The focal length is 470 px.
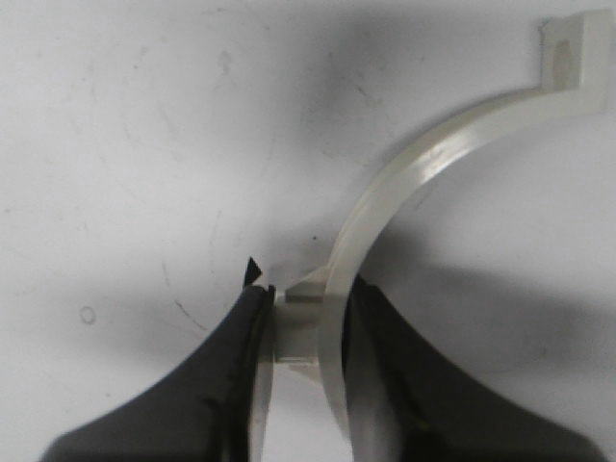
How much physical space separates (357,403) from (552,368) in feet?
0.219

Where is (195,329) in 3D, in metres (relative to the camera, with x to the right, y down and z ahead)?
(-0.034, 0.036, 0.141)

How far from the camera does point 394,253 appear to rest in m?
0.131

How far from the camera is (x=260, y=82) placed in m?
0.124

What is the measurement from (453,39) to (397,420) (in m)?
0.090

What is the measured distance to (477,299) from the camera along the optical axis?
0.132 meters

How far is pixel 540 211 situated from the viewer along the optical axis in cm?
12.5

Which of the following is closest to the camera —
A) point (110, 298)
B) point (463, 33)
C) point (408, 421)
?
point (408, 421)

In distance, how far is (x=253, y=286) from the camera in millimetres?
120

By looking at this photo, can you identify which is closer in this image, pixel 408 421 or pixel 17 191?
pixel 408 421

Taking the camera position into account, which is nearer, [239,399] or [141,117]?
[239,399]

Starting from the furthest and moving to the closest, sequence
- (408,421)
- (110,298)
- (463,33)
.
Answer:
1. (110,298)
2. (463,33)
3. (408,421)

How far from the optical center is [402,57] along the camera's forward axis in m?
0.120

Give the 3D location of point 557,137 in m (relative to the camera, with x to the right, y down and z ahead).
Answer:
(0.063, -0.018, 0.121)

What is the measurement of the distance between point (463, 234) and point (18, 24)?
13.1 centimetres

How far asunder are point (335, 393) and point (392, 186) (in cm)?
5.8

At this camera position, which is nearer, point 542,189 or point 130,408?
point 130,408

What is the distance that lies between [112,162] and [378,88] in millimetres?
75

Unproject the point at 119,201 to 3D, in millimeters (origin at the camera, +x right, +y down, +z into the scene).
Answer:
(-53, -2, 134)

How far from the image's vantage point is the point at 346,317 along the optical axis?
0.395 ft

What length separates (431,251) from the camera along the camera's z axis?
0.130 meters

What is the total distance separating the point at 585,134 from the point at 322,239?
7.2 centimetres

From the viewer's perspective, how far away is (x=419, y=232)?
129 mm
